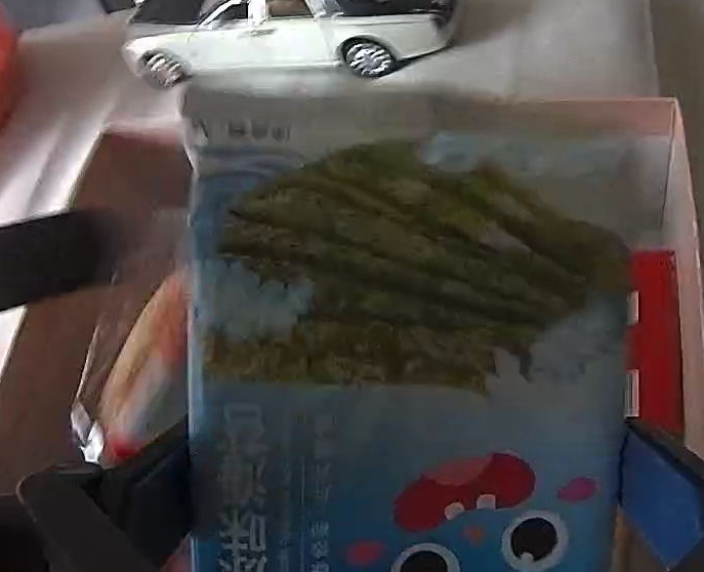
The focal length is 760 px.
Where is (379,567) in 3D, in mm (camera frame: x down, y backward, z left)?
(42, -110, -4)

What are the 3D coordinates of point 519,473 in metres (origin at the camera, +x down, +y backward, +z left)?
(0.028, -0.111, -0.025)

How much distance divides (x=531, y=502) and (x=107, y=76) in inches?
14.08

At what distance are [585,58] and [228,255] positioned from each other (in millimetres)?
246

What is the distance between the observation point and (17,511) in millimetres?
83

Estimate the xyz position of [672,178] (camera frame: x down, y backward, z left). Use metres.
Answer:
(-0.031, -0.211, -0.094)

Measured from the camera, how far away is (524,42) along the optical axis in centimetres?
32.6

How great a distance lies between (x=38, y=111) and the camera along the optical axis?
0.394 metres

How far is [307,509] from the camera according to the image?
11.1 centimetres

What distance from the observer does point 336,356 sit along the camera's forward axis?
4.51 inches

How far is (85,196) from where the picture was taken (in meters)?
0.252

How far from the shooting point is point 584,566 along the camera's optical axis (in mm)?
109

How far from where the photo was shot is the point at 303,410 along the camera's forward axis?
11.3 cm

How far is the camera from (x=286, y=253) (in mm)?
122

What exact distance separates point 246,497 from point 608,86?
25.5cm
